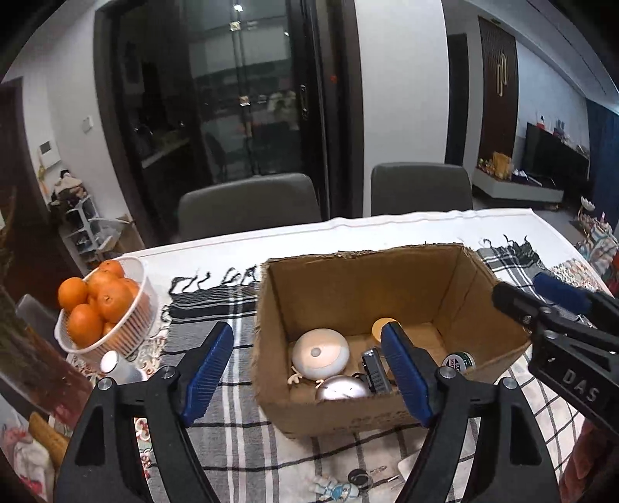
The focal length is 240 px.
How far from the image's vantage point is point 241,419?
0.244 metres

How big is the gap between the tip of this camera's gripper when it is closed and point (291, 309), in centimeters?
15.6

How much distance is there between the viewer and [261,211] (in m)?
0.586

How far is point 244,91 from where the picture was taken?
1.058m

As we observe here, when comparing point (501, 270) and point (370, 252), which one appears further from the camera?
point (501, 270)

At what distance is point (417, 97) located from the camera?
103.9 cm

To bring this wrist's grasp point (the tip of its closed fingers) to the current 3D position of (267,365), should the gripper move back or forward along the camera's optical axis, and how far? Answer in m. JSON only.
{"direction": "forward", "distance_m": 0.043}

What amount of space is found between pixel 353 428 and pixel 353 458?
5.4 cm

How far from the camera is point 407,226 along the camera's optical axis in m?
0.548

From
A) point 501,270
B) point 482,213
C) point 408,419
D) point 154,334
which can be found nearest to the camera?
point 408,419

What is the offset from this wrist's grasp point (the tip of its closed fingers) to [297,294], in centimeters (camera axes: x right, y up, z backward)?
(-1.1, 0.0, -13.7)

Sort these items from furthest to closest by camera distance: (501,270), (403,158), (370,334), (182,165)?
(182,165), (403,158), (501,270), (370,334)

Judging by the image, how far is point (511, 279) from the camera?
1.215 feet

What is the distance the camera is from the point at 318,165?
1.409m

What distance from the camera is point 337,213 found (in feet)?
5.485

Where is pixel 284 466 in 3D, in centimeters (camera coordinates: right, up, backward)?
(-2.5, -23.0, -19.5)

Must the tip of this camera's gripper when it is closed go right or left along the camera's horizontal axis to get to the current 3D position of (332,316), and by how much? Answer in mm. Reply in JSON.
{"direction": "right", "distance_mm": 33}

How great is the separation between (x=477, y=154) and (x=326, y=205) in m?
2.057

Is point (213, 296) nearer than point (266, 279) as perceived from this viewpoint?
No

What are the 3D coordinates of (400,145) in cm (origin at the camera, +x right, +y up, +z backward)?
(57.0, 71.7, -124.1)

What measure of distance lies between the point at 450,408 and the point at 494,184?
9.014 ft

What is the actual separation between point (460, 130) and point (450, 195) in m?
2.470

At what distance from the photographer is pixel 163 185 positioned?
162.9cm

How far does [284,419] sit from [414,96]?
1.551 m

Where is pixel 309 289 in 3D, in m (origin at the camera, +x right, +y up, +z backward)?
(0.003, -0.029, -0.265)

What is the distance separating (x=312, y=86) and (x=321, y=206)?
81.6 cm

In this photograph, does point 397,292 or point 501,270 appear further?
point 501,270
